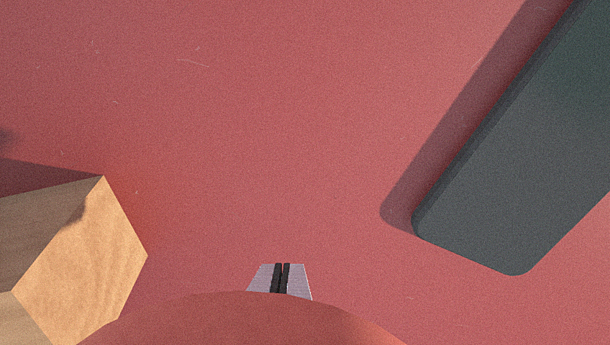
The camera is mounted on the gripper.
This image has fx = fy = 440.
Prompt: Looking at this photo, what's the depth of point (262,157)? [cm] Answer in a sentence.
Response: The range from the camera to point (262,157) is 19.8 cm.

Prompt: From where this photo was taken, how far away is point (539,218)? [cm] Answer in a sentence.
Response: The depth at point (539,218) is 20.3 cm.

Prompt: Which of point (10,226) and point (318,228) is at the greater distance from the camera? Answer in a sentence.
Response: Given point (10,226) and point (318,228), the farther one from the lens is point (318,228).

Prompt: Could you estimate how much farther point (438,328) is from the camera than the phone near (531,154)? [cm] Answer in a sentence.
Response: Along the optical axis, point (438,328) is offset behind the phone near (531,154) by 6.6 cm.

Prompt: distance between point (10,226) and the phone near (531,154)? [cm] Answer in a sentence.
Response: A string stretched from point (10,226) to the phone near (531,154) would measure 21.8 cm.

Prompt: Estimate depth: the block near (64,262). [cm] Answer in a sentence.
Response: Looking through the camera, the block near (64,262) is about 16.6 cm away.

Prompt: Of point (382,291) and point (590,17), which sits deeper in the scene? Answer in a sentence.
Response: Comparing point (382,291) with point (590,17), the object at greater depth is point (382,291).

